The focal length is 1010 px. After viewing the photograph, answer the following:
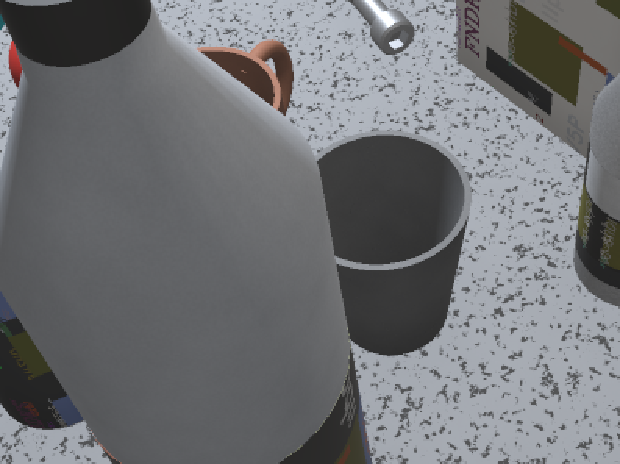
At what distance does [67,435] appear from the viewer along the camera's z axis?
493mm

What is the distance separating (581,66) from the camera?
0.514 meters

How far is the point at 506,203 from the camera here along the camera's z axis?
21.48 inches

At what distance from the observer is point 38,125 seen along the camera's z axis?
222 millimetres

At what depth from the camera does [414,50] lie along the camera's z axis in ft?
2.062
